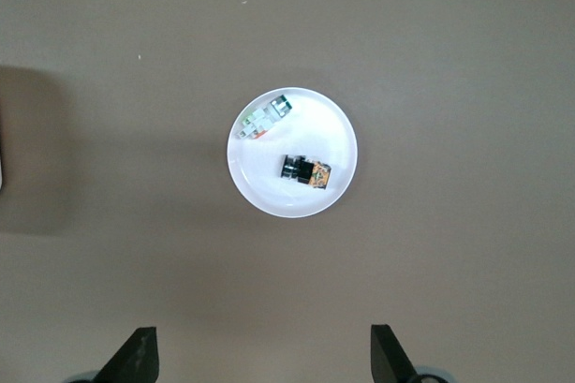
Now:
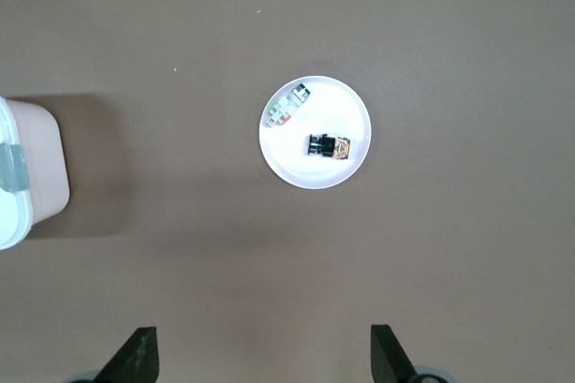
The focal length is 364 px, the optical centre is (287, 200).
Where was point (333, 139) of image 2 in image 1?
[312, 165]
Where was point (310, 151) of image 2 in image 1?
[283, 174]
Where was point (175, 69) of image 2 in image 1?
[139, 56]
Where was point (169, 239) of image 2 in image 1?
[114, 248]
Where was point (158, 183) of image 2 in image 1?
[107, 184]
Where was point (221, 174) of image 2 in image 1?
[180, 185]
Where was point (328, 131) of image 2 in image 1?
[306, 154]
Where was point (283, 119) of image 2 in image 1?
[256, 133]
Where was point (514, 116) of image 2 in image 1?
[521, 166]
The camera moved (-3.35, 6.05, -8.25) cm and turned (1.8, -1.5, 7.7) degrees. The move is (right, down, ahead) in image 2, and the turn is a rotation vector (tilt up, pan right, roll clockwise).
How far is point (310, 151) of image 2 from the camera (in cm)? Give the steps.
In image 1: (283, 174)
Lens distortion: small
With the camera's turn undone = (283, 174) rotated by (-1.8, 1.5, -7.7) degrees = (290, 186)
Disparity in y = 186 - 151 = 35 px
Pixels from centre = 186 - 200 = -14 px
Depth = (focal length * move down - pixels from centre * move ahead) / disparity = (364 * 6.05 - (-14) * (-8.25)) / 35 = (2202.2 - 115.5) / 35 = 2086.7 / 35 = 59.6 cm
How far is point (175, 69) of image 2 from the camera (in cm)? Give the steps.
In image 1: (139, 56)
Lens distortion: small
With the camera's turn undone = (139, 56) rotated by (-1.8, 1.5, -7.7) degrees = (135, 90)
Disparity in x = 135 - 175 = -40 px
Pixels from centre = 135 - 287 = -152 px
Depth = (focal length * move right - pixels from centre * move ahead) / disparity = (364 * (-3.35) - (-152) * (-8.25)) / (-40) = (-1219.4 - 1254) / (-40) = -2473.4 / (-40) = 61.8 cm
